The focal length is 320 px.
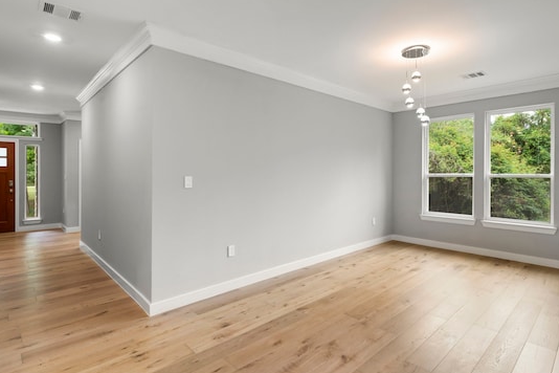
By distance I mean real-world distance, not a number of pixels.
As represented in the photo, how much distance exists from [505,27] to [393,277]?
2971 millimetres

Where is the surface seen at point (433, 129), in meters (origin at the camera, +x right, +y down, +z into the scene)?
(2.84, -1.05, 5.61)

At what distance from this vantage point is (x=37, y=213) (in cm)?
788

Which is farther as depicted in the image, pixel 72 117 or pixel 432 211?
pixel 72 117

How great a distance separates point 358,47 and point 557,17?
175 cm

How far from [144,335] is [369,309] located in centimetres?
201

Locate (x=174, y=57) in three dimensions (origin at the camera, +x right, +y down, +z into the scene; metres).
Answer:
(-1.03, -1.28, 3.15)

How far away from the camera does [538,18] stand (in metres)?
2.61

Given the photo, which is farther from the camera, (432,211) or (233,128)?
(432,211)

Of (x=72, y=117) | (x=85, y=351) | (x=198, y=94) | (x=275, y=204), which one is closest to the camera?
(x=85, y=351)

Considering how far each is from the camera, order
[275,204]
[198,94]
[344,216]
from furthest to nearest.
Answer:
[344,216]
[275,204]
[198,94]

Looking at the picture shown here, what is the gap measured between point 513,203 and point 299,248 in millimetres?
3402

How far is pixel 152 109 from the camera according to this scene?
10.0ft

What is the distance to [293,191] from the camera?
4300mm

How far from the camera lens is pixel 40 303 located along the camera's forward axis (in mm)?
3391

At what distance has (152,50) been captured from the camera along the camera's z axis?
3051mm

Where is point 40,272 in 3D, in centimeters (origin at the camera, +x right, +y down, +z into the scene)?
(-313, 113, 440)

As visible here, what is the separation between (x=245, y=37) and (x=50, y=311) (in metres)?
3.25

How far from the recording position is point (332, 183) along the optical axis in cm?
489

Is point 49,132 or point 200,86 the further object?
point 49,132

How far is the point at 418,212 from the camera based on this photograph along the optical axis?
5.78 meters

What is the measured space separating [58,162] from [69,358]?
7.04 meters

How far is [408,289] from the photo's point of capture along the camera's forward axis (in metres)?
3.56
